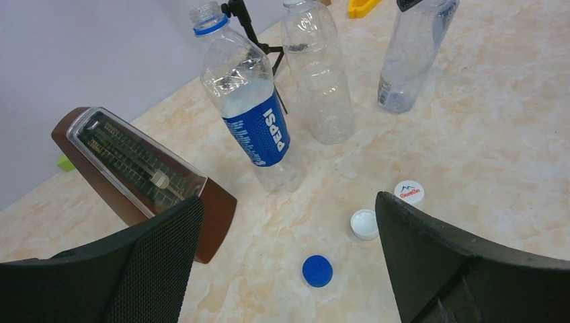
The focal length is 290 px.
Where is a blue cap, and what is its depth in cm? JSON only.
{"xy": [317, 268], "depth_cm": 29.7}
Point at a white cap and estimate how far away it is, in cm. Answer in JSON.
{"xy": [363, 220], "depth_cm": 31.1}
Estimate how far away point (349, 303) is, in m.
0.277
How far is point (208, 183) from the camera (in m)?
0.344
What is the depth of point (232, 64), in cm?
25.3
